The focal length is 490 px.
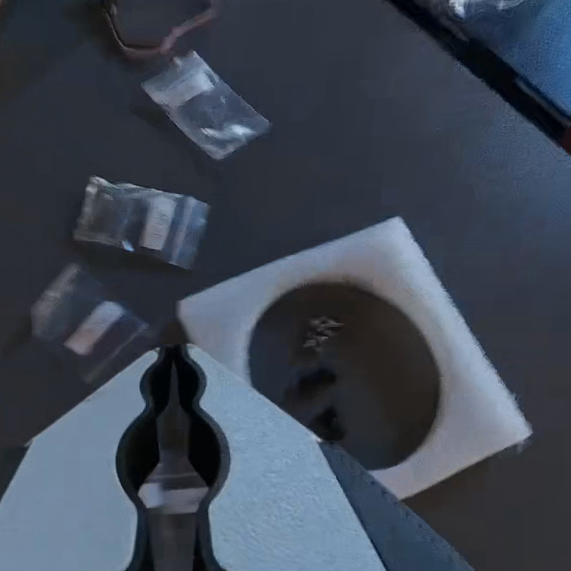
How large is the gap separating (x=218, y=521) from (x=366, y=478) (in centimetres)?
2.9

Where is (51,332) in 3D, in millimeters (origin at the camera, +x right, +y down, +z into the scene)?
(-110, 21, 218)

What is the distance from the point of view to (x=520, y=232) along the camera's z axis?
295mm

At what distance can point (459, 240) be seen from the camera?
286 mm

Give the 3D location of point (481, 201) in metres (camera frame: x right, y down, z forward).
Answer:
(0.098, -0.038, 0.300)

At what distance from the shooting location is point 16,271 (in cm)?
22.9

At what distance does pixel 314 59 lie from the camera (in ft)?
1.07

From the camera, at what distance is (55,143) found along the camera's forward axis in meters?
0.27

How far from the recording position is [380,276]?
25.4 cm

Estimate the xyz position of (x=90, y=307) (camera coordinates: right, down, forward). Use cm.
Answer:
(-9.4, 1.0, 22.7)

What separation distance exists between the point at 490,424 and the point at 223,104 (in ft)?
0.70

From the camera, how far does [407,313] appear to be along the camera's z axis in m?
0.25

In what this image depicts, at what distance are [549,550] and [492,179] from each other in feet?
0.62

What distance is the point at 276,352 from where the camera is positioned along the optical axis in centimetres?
23.5

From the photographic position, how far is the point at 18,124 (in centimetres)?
26.9
